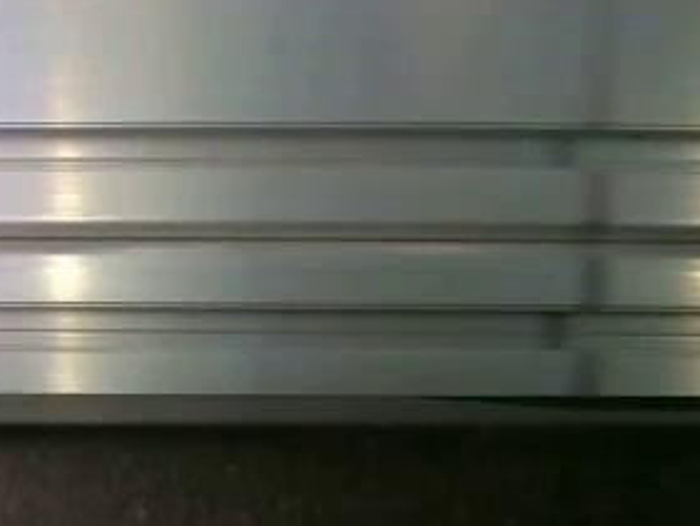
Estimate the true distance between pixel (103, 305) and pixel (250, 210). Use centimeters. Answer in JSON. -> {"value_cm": 4}
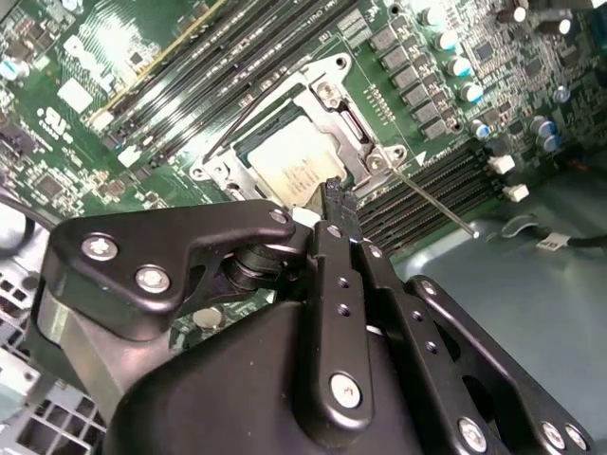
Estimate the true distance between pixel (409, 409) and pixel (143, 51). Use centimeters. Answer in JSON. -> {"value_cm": 18}
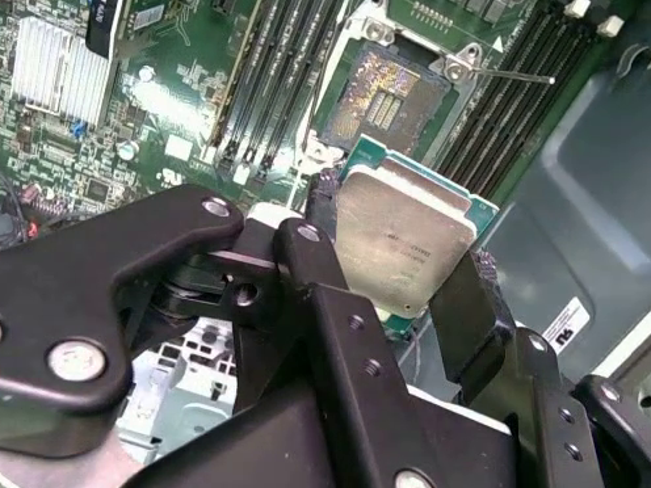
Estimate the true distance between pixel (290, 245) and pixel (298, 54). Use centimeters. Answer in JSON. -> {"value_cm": 19}
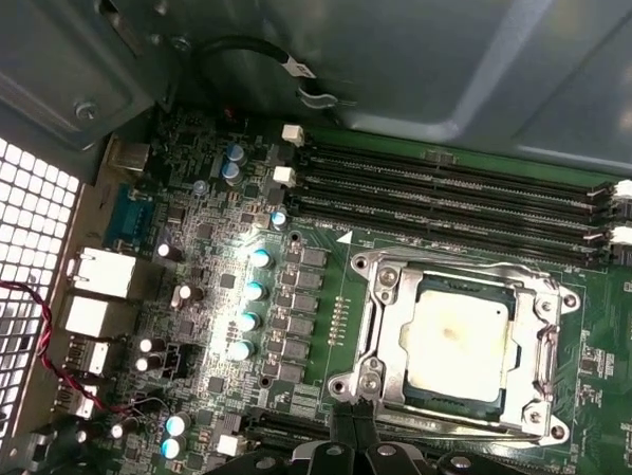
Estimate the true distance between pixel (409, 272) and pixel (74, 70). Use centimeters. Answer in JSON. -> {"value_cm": 14}
